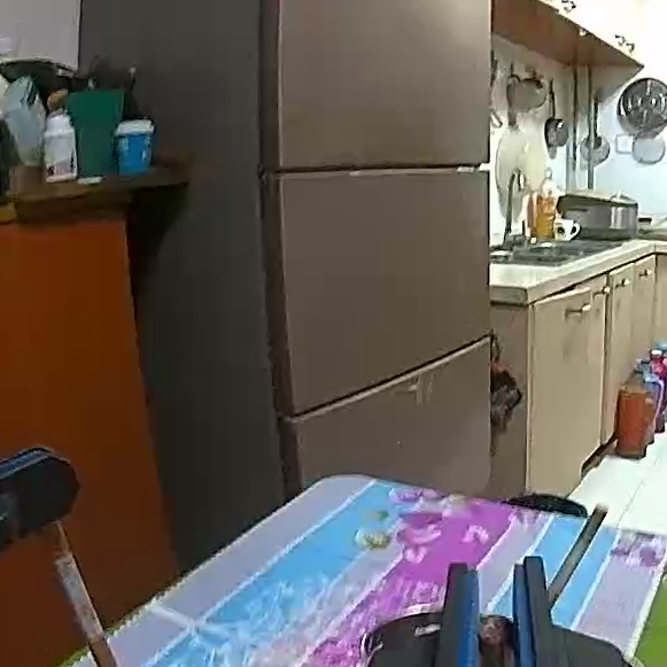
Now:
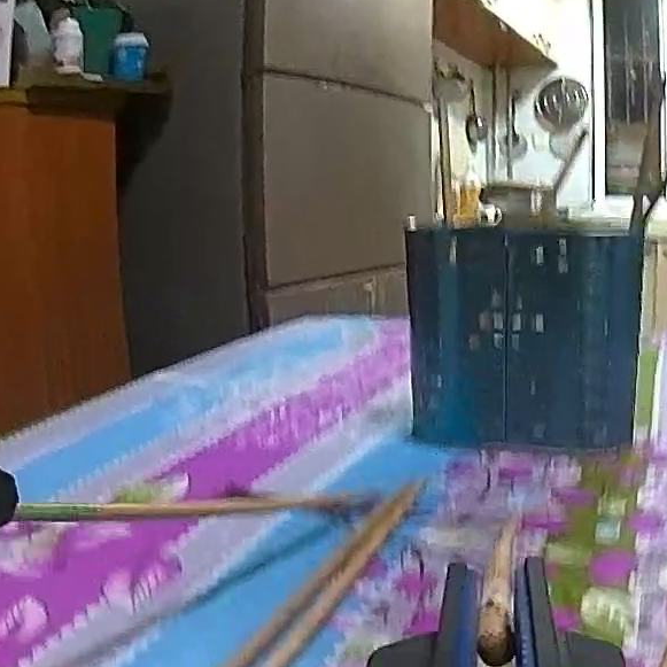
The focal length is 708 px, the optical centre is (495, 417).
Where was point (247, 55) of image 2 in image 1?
[263, 147]
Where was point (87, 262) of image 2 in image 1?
[104, 377]
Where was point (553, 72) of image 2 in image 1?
[638, 73]
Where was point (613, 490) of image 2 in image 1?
out of view
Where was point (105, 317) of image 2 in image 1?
[127, 430]
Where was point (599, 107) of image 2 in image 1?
out of view
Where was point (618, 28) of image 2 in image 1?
out of view
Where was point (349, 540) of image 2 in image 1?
out of view
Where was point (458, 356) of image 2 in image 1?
out of view
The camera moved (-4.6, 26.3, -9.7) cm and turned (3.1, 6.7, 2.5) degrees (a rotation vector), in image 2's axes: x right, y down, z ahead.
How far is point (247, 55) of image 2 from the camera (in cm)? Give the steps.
Same point in image 1: (263, 147)
Lens distortion: too large to triangulate
Estimated depth: about 94.5 cm
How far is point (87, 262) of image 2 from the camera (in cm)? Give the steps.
Same point in image 1: (104, 377)
Lens distortion: too large to triangulate
Estimated depth: about 96.2 cm
